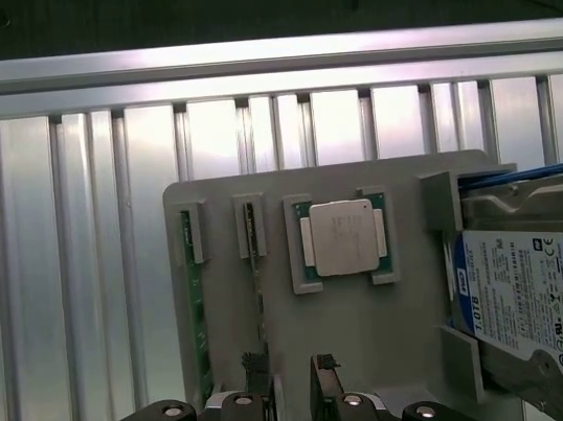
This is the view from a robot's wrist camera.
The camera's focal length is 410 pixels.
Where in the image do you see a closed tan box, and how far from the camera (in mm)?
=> The camera can't see the closed tan box from here.
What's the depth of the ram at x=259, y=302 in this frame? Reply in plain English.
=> The depth is 243 millimeters.
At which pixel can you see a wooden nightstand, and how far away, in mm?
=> I can't see the wooden nightstand here.
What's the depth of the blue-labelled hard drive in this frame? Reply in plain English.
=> It's roughly 180 millimeters from the lens.
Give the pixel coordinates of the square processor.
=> x=342, y=238
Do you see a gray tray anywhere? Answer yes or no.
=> yes
